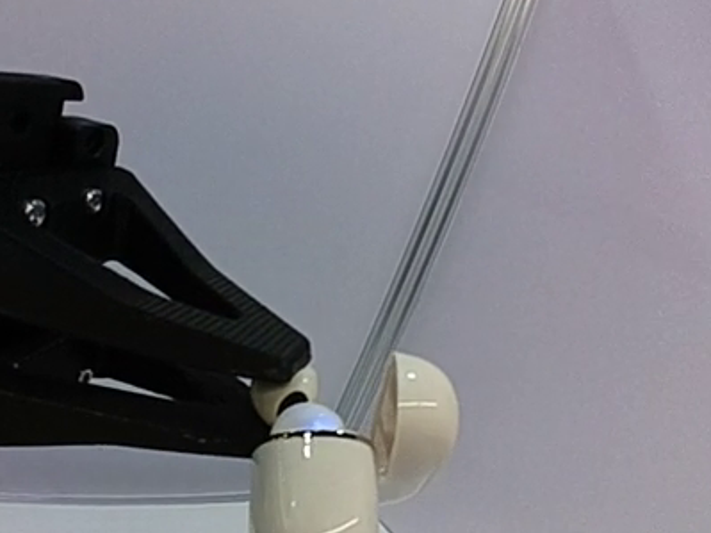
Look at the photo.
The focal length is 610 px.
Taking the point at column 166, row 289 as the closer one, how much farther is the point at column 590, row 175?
53.7 cm
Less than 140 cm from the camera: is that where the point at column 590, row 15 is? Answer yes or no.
Yes
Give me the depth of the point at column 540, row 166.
72.6 cm
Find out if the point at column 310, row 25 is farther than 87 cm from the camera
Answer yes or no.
No
